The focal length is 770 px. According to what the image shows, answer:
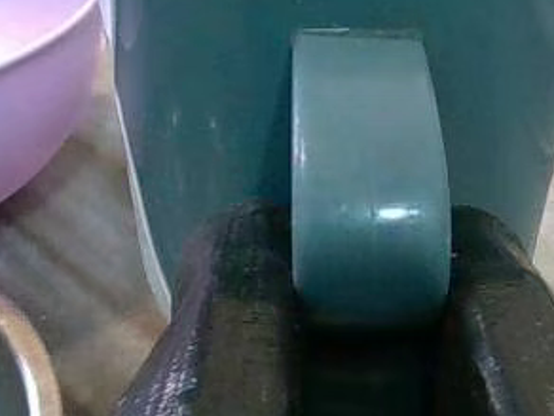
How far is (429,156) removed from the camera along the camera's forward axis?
0.073 metres

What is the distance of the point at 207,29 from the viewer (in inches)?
3.80

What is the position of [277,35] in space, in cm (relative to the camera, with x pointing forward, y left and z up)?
(9.3, 0.0, 2.1)

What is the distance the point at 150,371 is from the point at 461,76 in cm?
5.5

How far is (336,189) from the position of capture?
7.1 centimetres

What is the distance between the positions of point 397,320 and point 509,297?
0.034 feet

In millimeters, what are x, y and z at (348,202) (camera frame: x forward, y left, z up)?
(70, -7, 1)

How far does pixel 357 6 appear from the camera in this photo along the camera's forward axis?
90 millimetres

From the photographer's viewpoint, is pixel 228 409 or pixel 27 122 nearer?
pixel 228 409

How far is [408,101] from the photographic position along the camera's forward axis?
0.078 metres

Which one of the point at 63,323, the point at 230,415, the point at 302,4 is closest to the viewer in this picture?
the point at 230,415

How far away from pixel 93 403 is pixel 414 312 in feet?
0.375

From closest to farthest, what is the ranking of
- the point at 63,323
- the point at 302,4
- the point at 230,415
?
1. the point at 230,415
2. the point at 302,4
3. the point at 63,323

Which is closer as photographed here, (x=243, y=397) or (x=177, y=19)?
(x=243, y=397)

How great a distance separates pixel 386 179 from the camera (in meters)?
0.071

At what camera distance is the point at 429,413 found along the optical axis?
0.077m

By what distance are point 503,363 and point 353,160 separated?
2.3 centimetres

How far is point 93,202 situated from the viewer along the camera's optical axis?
0.761 feet

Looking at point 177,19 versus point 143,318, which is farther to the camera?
point 143,318

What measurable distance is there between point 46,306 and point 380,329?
141mm

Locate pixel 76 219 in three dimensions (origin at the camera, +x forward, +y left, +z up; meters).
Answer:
(0.226, 0.058, -0.003)

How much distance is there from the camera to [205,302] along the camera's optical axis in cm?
6.9
